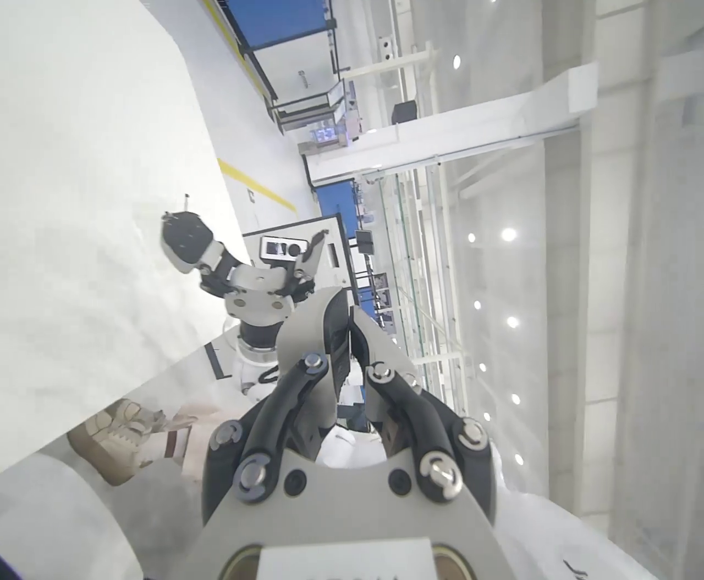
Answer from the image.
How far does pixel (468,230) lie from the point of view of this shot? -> 424.9 cm
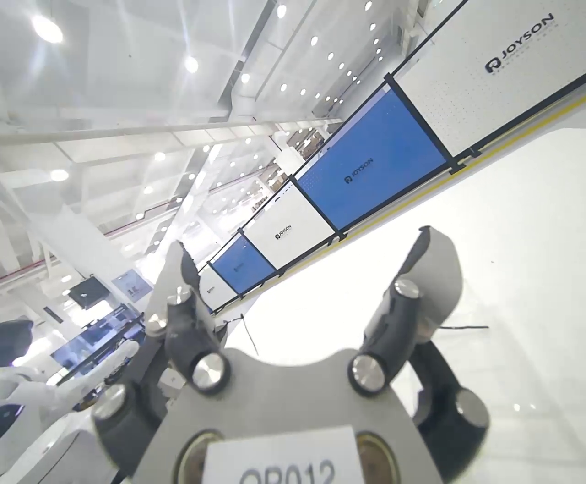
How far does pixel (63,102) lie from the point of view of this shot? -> 470.0 cm
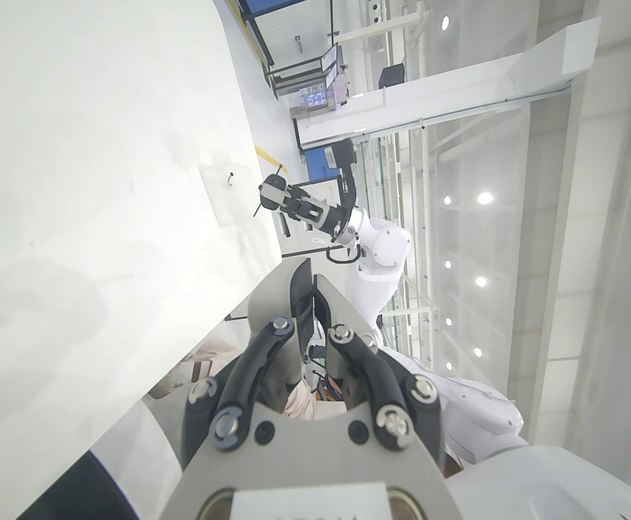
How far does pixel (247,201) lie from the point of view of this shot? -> 47.0 cm
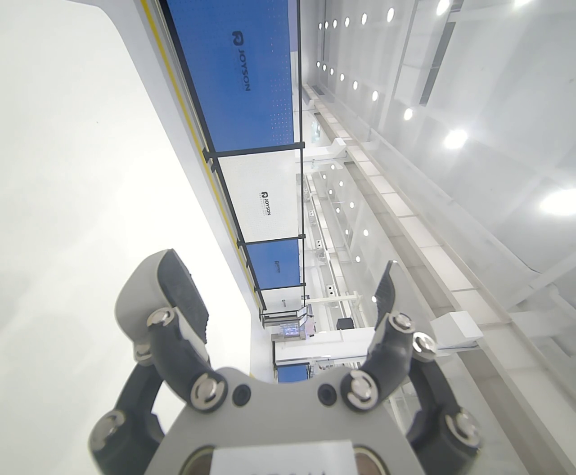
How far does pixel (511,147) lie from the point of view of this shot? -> 297.2 cm
